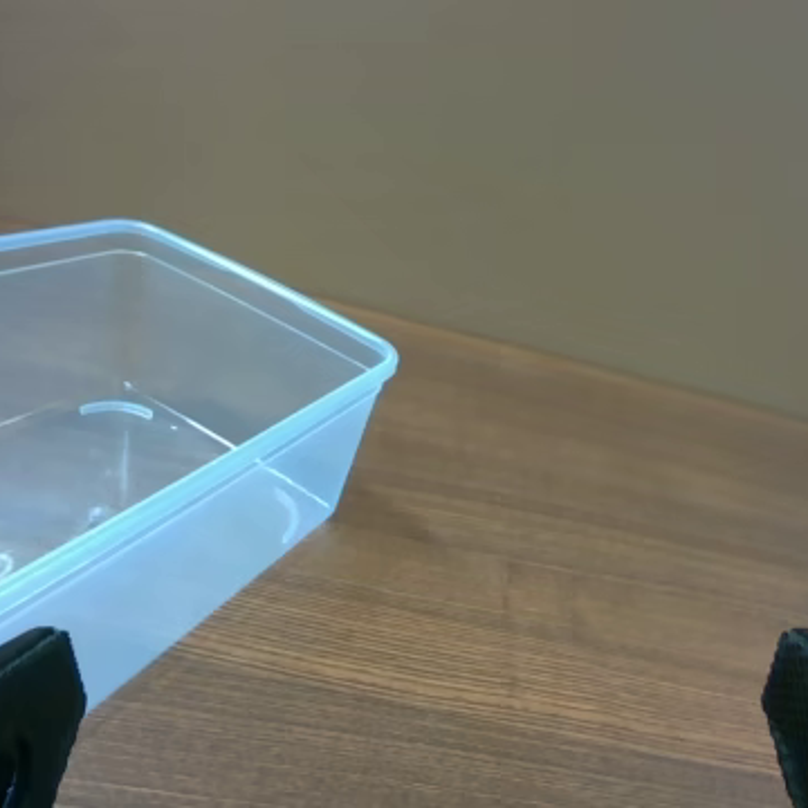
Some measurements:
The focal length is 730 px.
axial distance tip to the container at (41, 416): 0.275m
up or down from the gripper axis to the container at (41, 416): down
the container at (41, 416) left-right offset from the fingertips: 0.207m left
